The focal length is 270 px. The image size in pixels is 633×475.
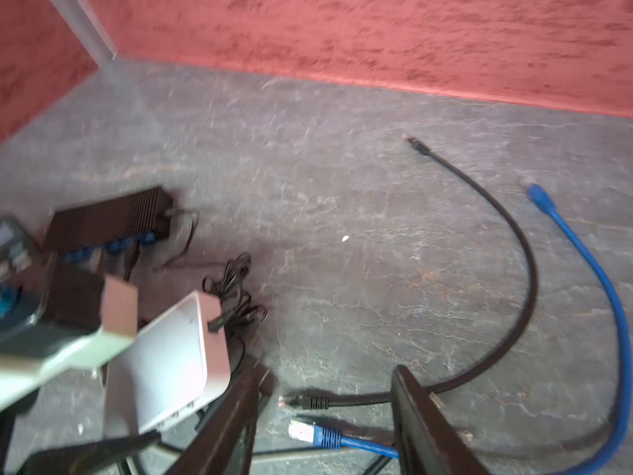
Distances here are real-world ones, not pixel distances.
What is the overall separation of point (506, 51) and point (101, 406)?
2.031 feet

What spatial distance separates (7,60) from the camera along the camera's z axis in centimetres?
51.5

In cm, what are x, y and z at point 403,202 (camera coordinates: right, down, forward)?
(10.7, -4.1, 32.7)

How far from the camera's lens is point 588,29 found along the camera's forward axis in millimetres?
316

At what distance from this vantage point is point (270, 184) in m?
0.37

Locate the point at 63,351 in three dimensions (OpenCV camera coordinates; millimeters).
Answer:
(-111, 47, 120)

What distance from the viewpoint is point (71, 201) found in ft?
1.30

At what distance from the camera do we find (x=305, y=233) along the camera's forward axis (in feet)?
1.06

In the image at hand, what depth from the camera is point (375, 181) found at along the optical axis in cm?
34.8

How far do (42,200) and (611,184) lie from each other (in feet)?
2.50

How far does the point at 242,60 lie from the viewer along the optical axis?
1.754ft

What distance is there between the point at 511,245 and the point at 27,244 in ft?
1.83

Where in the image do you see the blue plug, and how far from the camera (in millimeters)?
[313,434], 218 millimeters

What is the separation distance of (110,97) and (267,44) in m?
0.33

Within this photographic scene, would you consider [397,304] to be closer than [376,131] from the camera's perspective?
Yes

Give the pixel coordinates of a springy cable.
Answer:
(623,329)

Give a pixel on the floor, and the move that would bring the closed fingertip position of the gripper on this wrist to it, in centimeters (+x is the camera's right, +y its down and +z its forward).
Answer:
(356, 185), offset (5.2, -11.3, 25.3)

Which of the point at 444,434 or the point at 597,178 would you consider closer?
the point at 444,434

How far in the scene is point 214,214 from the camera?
1.157 ft

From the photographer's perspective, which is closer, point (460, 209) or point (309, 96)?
point (460, 209)
